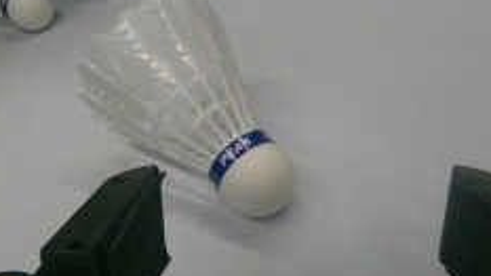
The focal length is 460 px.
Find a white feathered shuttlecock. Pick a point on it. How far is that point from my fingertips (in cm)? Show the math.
Where the fingertips would meet: pixel (303, 212), depth ≈ 11.2 cm
White feathered shuttlecock: pixel (163, 91), depth ≈ 15.4 cm
Forward = object depth − fingertip depth = 15.4 − 11.2 = 4.2 cm
Right of the fingertips ≈ -4.4 cm
Down from the fingertips ≈ -3.8 cm
Straight-line distance = √(forward² + right² + down²) = √(4.2² + (-4.4)² + (-3.8)²) = 7.2 cm
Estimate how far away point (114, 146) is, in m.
0.20
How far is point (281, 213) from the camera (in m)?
0.16
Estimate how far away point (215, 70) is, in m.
0.15
